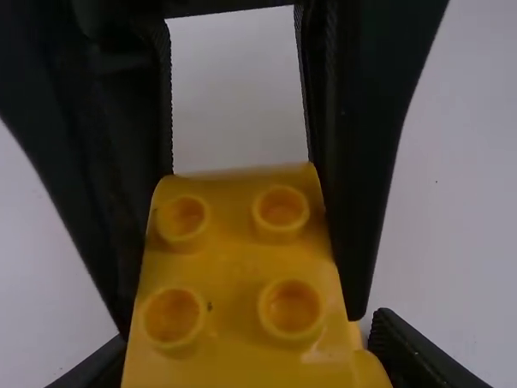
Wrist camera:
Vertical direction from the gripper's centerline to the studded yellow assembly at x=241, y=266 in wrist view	up
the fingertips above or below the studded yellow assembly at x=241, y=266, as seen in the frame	below
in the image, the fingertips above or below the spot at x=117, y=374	above
